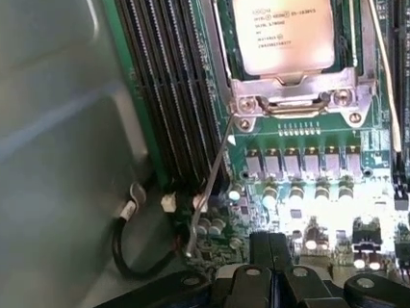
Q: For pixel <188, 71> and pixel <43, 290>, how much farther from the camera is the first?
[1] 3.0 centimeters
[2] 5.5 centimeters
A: 1
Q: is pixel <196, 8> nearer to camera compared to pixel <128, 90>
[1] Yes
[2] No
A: 1
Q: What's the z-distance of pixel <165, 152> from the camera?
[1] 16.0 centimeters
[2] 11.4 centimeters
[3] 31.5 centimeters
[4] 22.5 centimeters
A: 4
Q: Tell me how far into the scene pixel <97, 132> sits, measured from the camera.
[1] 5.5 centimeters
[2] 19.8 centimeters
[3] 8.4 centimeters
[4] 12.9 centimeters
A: 2
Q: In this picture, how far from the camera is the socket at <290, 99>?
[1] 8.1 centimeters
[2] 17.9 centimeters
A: 2
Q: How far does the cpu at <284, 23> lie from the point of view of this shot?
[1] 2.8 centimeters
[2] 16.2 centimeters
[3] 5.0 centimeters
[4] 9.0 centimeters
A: 2
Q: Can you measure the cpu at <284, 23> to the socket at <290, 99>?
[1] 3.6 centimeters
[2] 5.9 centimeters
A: 1
